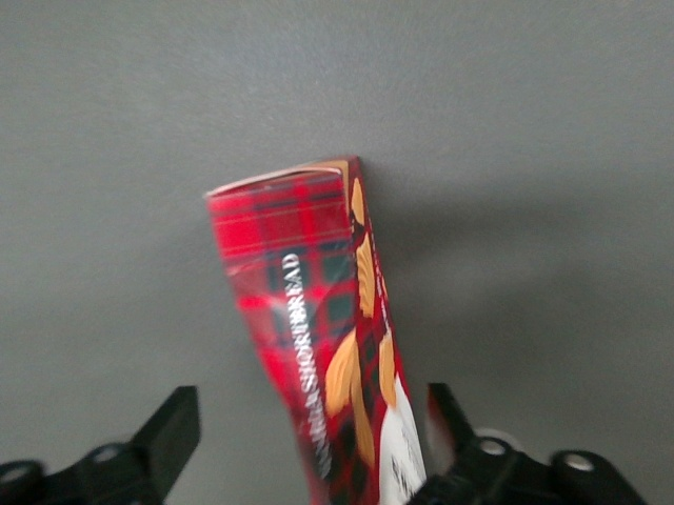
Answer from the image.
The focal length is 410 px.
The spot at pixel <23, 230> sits 0.234 meters from the camera.
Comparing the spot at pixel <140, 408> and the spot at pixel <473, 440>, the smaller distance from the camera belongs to the spot at pixel <473, 440>.
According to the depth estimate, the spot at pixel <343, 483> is 0.124 meters from the camera.
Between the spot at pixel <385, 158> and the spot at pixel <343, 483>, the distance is 0.154 meters.
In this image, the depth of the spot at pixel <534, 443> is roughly 0.253 meters.
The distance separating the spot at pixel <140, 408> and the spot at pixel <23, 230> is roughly 0.127 meters.
